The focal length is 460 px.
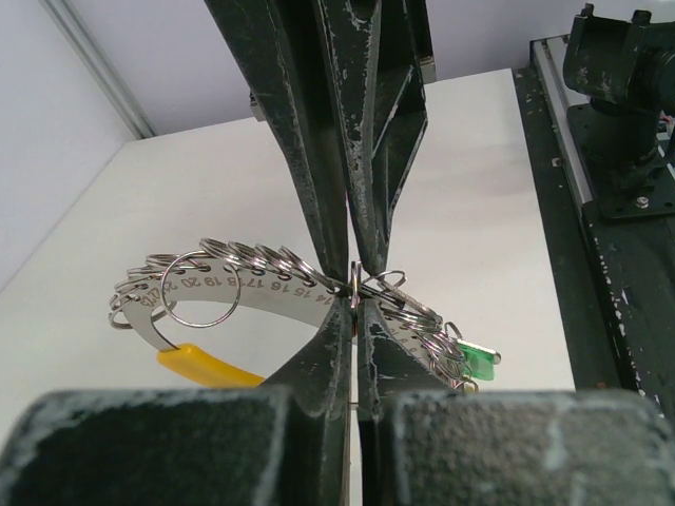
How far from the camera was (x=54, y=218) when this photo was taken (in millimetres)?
719

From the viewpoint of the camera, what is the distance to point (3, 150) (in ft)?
2.160

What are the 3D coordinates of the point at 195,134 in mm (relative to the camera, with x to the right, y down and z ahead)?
(-248, -208, 814)

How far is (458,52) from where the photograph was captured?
0.715 meters

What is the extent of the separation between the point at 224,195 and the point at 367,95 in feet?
1.749

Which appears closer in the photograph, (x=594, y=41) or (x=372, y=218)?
(x=372, y=218)

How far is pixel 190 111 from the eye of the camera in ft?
2.900

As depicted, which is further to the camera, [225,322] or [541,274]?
[225,322]

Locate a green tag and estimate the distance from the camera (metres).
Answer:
(475,361), 0.178 metres

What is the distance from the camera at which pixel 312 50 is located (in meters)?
0.144

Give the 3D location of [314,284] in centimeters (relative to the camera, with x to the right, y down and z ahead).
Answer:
(-0.7, 1.0, 14.2)

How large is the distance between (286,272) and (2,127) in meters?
0.715

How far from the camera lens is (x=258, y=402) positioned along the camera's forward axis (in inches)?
1.34

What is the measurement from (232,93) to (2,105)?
34.1cm

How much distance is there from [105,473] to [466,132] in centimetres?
59.7

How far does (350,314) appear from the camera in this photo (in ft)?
0.420

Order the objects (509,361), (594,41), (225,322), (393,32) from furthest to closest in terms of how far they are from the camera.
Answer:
(225,322) → (594,41) → (509,361) → (393,32)

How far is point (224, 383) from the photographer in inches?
7.53
